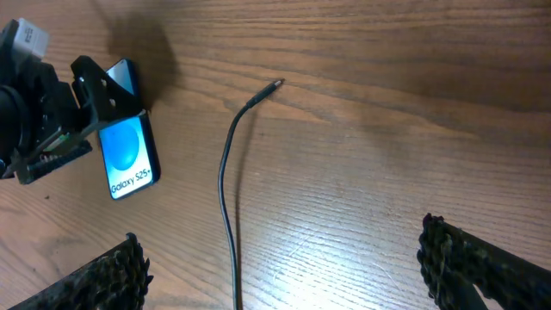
**Quick one: fingertip distance to the phone?
Options: 0.141 meters | 0.508 meters | 0.268 meters | 0.964 meters**
0.268 meters

